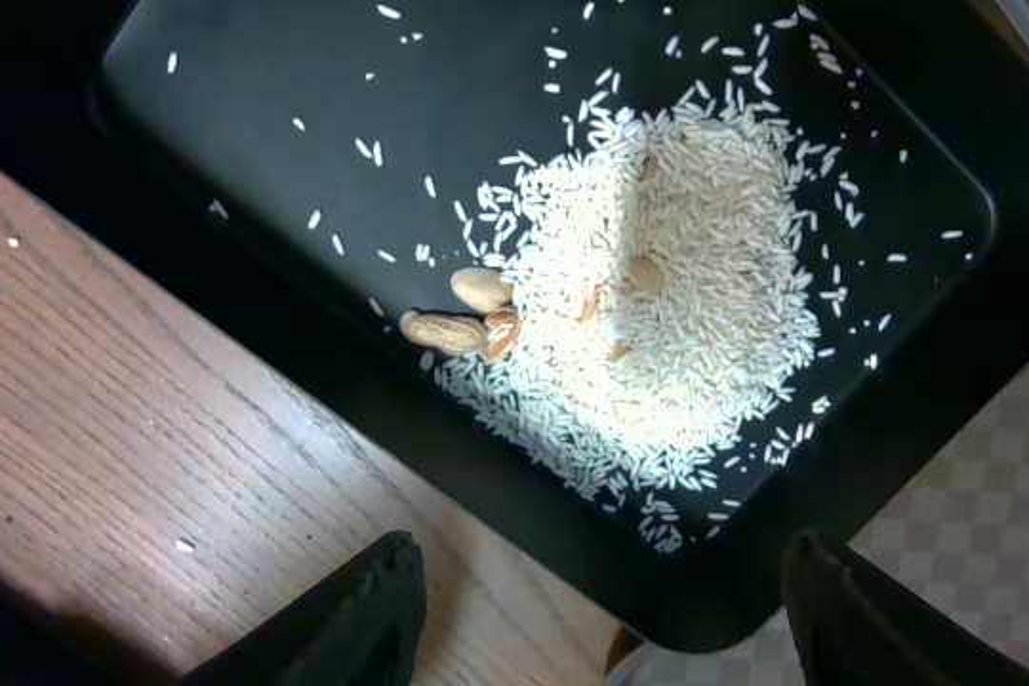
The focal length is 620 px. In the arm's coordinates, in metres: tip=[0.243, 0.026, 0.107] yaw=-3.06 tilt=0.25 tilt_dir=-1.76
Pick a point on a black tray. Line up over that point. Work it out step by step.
Black tray: at (1010, 180)
Where the gripper would land: (573, 372)
Offset right in the picture ≈ 0.136 m
Offset up in the picture ≈ 0.063 m
Picture right, in the arm's axes = (cos(yaw), sin(yaw)) = (cos(-3.06), sin(-3.06)) = (-0.997, -0.082)
Picture up, in the arm's axes = (-sin(yaw), cos(yaw)) = (0.082, -0.997)
Move = offset right × picture right + offset up × picture up = 0.136 × (-0.997, -0.082) + 0.063 × (0.082, -0.997) = (-0.130, -0.074) m
Goal = tip + move = (0.243, 0.026) + (-0.130, -0.074) = (0.113, -0.048) m
Length of the move = √((-0.130)² + (-0.074)²) = 0.150 m
Already lined up (within 0.02 m)? 0.150 ≥ 0.02, so no
